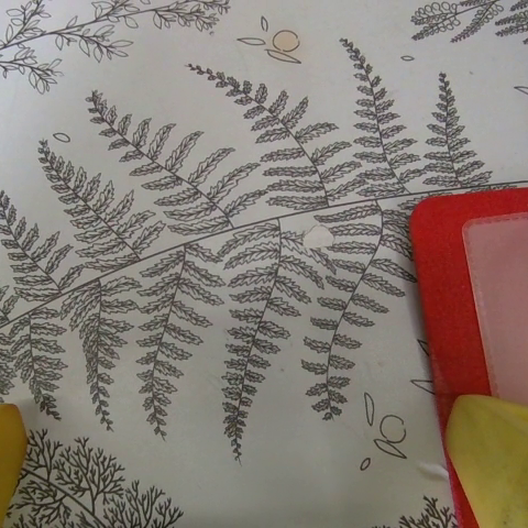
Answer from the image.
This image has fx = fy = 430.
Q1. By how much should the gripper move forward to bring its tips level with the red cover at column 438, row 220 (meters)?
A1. 0.026

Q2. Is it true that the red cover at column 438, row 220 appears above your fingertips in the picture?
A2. yes

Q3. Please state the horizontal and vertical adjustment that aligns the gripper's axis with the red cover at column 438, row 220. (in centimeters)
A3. 4.8 to the right / 3.7 up

